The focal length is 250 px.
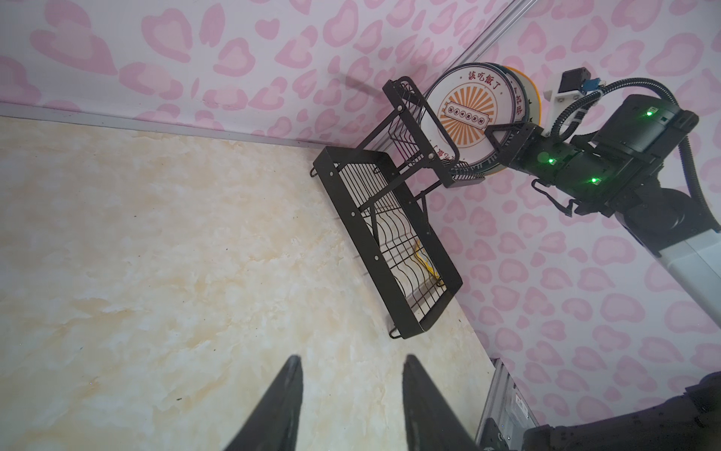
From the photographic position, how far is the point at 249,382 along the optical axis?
310 mm

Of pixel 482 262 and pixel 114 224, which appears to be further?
pixel 482 262

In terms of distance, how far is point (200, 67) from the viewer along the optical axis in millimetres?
380

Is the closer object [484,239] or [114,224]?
[114,224]

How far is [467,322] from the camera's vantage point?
0.731 metres

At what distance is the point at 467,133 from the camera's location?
506 millimetres

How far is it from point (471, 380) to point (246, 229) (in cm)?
61.2

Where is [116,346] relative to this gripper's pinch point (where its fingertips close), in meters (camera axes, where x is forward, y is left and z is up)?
(0.157, 0.233, -0.062)

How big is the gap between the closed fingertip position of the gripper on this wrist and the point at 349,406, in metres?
0.350

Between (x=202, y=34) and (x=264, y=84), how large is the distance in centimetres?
12.3

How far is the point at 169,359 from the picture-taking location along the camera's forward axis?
0.273 meters

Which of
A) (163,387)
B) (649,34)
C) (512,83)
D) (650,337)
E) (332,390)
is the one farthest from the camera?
(650,337)

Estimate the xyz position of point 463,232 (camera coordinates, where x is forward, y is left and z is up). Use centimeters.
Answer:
(78.1, -34.9, -2.2)

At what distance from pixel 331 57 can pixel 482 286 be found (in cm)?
70.6

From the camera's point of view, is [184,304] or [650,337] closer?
[184,304]

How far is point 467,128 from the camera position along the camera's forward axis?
0.506m

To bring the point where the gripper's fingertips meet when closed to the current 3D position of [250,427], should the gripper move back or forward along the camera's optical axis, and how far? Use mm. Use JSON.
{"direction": "back", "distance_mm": 31}

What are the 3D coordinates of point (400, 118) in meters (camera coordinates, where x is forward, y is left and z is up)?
(0.430, -0.085, 0.171)

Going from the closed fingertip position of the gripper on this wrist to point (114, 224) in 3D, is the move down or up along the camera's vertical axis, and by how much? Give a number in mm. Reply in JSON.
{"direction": "up", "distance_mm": 52}

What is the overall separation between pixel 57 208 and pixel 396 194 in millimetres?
656

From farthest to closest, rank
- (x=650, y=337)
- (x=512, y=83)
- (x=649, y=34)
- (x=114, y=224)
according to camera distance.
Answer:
(x=650, y=337)
(x=649, y=34)
(x=512, y=83)
(x=114, y=224)

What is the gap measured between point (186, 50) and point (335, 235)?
0.367 meters

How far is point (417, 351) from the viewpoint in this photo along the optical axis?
53.3 cm

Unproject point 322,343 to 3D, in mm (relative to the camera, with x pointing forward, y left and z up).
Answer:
(400, 45, -175)

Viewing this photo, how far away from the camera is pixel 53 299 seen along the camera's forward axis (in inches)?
9.39

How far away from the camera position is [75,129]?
316 mm

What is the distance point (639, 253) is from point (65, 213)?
0.999 metres
